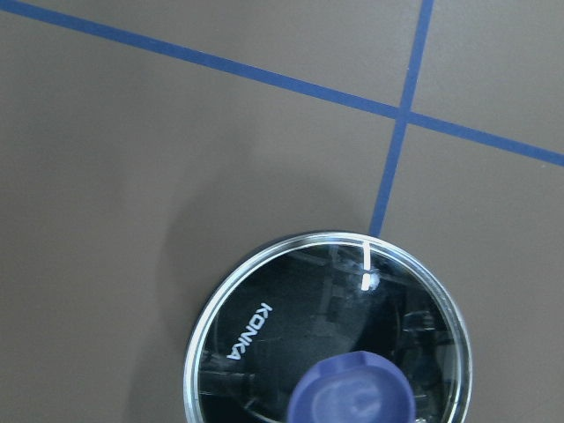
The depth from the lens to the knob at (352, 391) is 200 millimetres.
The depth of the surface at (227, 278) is 243 millimetres.
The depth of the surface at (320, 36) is 334 millimetres.
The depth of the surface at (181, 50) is 323 millimetres.
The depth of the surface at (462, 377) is 257 millimetres.
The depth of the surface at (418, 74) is 343 millimetres.
